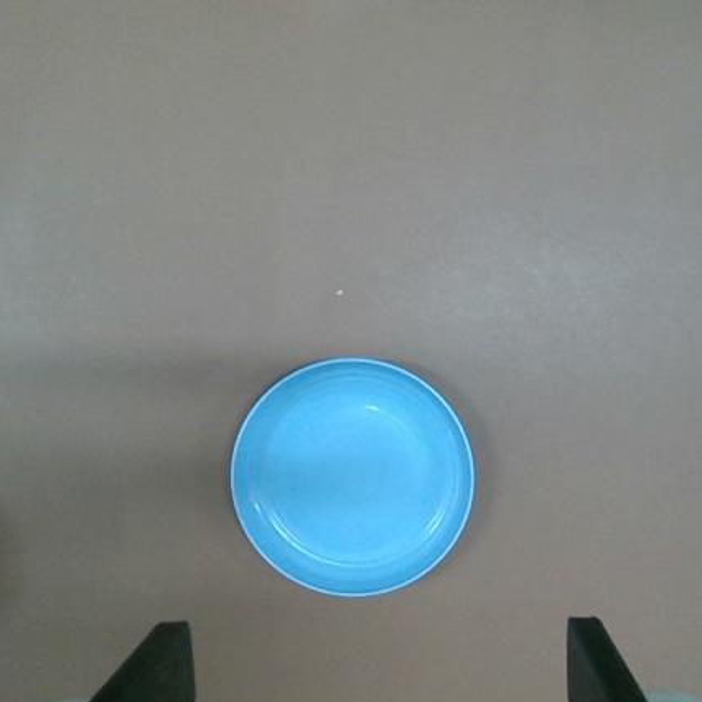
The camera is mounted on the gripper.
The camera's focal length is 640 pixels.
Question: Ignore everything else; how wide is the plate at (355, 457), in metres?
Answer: 0.198 metres

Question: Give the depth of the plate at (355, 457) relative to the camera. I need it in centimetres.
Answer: 53.4 centimetres

